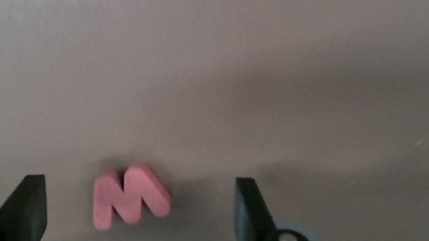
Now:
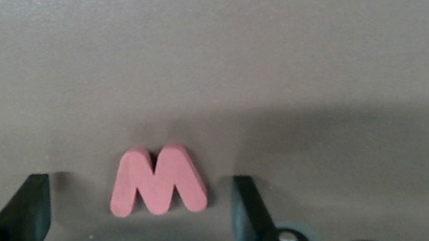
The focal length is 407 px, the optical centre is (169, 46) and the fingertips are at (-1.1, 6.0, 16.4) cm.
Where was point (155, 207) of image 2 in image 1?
[129, 218]
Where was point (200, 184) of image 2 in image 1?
[163, 194]
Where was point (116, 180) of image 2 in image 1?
[94, 200]
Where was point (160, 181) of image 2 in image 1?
[129, 197]
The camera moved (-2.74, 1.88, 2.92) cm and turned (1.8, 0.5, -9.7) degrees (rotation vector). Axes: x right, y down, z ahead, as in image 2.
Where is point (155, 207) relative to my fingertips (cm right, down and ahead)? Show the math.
In image 1: (129, 218)
Lens distortion: small
Without the rotation = (129, 218) rotated by (-1.8, -0.5, 9.7) degrees = (95, 224)
Parallax in x = 95 - 155 = -60 px
Pixels from centre = 95 - 169 = -74 px
Depth = (focal length * move right - pixels from centre * move ahead) / parallax = (407 * (-2.74) - (-74) * 2.92) / (-60) = (-1115.18 - (-216.08)) / (-60) = -899.1 / (-60) = 15.0 cm
Right of the camera = (x - centre x) * depth / focal length = (155 - 169) * 15.0 / 407 = -0.5 cm
Down from the camera = (y - centre y) * depth / focal length = (207 - 46) * 15.0 / 407 = 5.9 cm
From the fingertips = (right, down, depth) - fingertips = (-0.5, 5.9, 15.0) - (-1.1, 6.0, 16.4) = (0.6, -0.1, -1.4) cm
Between the fingers? yes
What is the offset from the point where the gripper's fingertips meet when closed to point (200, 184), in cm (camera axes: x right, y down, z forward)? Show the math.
In image 1: (163, 194)
Lens distortion: small
Without the rotation = (163, 194) rotated by (-1.8, -0.5, 9.7) degrees = (133, 205)
Parallax in x = 133 - 200 = -67 px
Pixels from centre = 133 - 169 = -36 px
Depth = (focal length * move right - pixels from centre * move ahead) / parallax = (407 * (-2.74) - (-36) * 2.92) / (-67) = (-1115.18 - (-105.12)) / (-67) = -1010.06 / (-67) = 15.1 cm
Right of the camera = (x - centre x) * depth / focal length = (200 - 169) * 15.1 / 407 = 1.2 cm
Down from the camera = (y - centre y) * depth / focal length = (184 - 46) * 15.1 / 407 = 5.1 cm
From the fingertips = (right, down, depth) - fingertips = (1.2, 5.1, 15.1) - (-1.1, 6.0, 16.4) = (2.3, -0.9, -1.3) cm
Between the fingers? maybe
